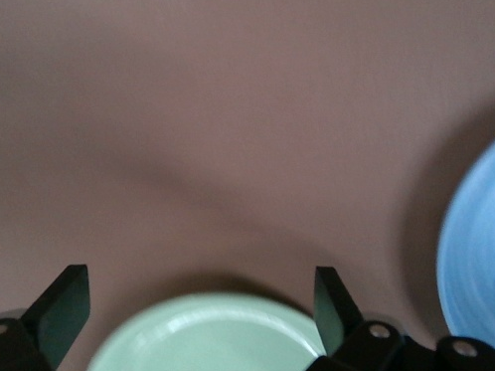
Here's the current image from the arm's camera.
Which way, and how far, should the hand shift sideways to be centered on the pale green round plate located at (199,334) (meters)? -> About 0.008 m to the left, I think.
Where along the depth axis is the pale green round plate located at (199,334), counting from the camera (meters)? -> Somewhere near 0.258 m.
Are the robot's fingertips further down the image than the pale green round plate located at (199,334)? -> No.
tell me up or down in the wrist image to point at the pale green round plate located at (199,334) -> Down, in the camera frame.
